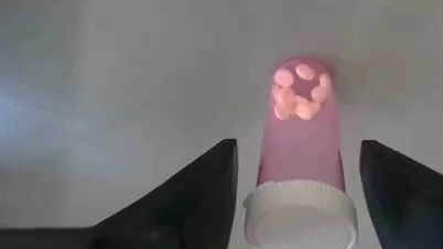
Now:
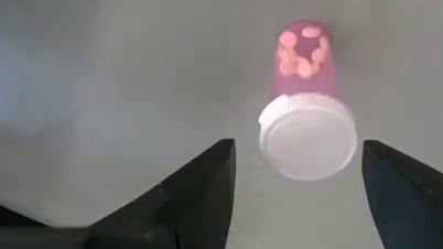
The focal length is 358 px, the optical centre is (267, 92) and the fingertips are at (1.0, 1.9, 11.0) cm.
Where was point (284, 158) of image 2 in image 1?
[274, 247]
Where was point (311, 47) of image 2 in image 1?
[310, 86]
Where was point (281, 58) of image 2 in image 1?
[276, 100]
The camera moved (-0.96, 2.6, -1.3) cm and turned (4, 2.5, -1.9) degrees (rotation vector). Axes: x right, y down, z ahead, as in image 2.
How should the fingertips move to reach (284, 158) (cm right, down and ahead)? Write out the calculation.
In image 1: (274, 247)
Lens distortion: small
Without the rotation = (274, 247) rotated by (-4, -2.5, 1.9) degrees = (253, 278)
Shift in y = 278 - 158 = 120 px
Pixels from centre = 278 - 92 = 186 px
Depth = (focal length · move down - pixels from centre · move ahead) / shift = (358 · 2.6 - 186 · (-1.3)) / 120 = (930.8 - (-241.8)) / 120 = 1172.6 / 120 = 9.8 cm
Right of the camera = (x - centre x) · depth / focal length = (284 - 267) · 9.8 / 358 = 0.5 cm
Down from the camera = (y - centre y) · depth / focal length = (158 - 92) · 9.8 / 358 = 1.8 cm
From the fingertips = (right, down, depth) - fingertips = (0.5, 1.8, 9.8) - (1.0, 1.9, 11.0) = (-0.5, -0.1, -1.2) cm
Between the fingers? yes
